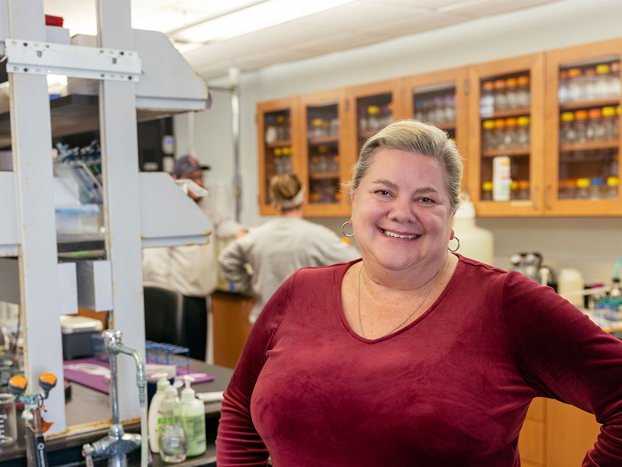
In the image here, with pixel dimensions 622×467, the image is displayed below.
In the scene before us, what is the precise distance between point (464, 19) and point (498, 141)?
0.73 meters

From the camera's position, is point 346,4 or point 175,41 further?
point 175,41

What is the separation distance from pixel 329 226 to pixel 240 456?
356cm

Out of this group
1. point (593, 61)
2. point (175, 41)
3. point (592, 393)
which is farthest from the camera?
point (175, 41)

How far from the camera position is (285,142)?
473 centimetres

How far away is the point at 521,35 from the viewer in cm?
383

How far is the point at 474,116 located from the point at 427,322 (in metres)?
2.59

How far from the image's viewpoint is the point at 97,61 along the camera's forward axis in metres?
1.63

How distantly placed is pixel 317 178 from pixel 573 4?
183 centimetres

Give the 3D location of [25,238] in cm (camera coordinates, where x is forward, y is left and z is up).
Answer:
(156, 66, -1)

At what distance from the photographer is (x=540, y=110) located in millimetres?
3383

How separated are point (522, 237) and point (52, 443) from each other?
9.81ft

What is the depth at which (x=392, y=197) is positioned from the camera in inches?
52.1

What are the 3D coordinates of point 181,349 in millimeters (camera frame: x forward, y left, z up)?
(2132, 409, -367)

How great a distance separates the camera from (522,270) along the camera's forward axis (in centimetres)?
358

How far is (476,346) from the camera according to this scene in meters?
1.21

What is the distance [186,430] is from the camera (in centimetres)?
168

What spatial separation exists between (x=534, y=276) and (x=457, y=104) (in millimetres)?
1004

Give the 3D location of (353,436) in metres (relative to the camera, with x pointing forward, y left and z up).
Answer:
(1.22, -0.08, -0.36)

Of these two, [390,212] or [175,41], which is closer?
[390,212]

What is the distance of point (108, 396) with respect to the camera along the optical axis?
208 cm

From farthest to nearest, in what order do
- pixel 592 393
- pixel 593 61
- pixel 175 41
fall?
pixel 175 41 → pixel 593 61 → pixel 592 393

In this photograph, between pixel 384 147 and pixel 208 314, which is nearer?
pixel 384 147
